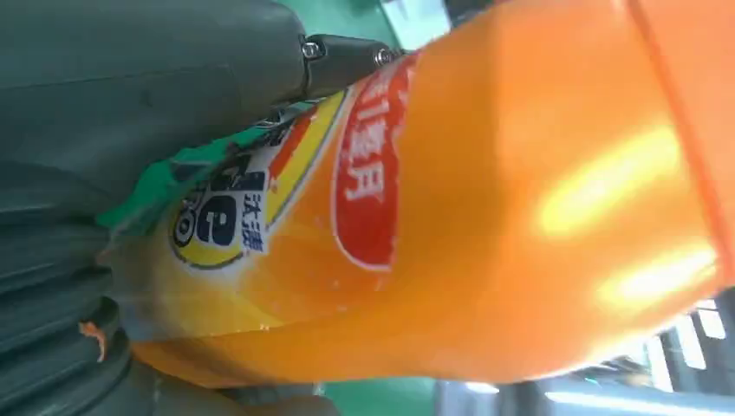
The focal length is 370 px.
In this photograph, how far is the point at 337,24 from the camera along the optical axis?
2.057 ft

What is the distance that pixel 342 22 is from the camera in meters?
0.645
